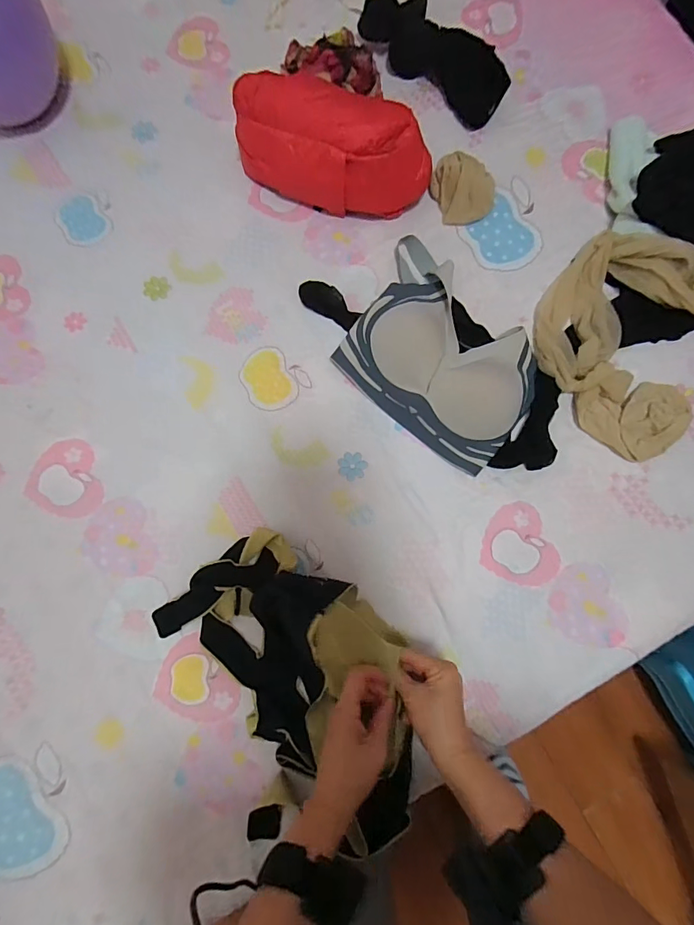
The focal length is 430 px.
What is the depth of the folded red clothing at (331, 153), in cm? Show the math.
Edges: (234, 112), (431, 174)
Physical size ≈ 28.1 cm
Size in the image = √((431 − 234)² + (174 − 112)²) = 207 px
Distance from the camera = focal length × physical size ÷ size in the image = 430 × 28.1 ÷ 207 = 58.4 cm
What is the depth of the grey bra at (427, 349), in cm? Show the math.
Edges: (373, 300), (523, 424)
Physical size ≈ 26.0 cm
Size in the image = √((523 − 373)² + (424 − 300)²) = 195 px
Distance from the camera = focal length × physical size ÷ size in the image = 430 × 26.0 ÷ 195 = 57.3 cm
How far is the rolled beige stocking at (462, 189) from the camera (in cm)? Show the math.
Edges: (461, 151), (461, 226)
Physical size ≈ 10.6 cm
Size in the image = 226 − 151 = 75 px
Distance from the camera = focal length × physical size ÷ size in the image = 430 × 10.6 ÷ 75 = 60.8 cm
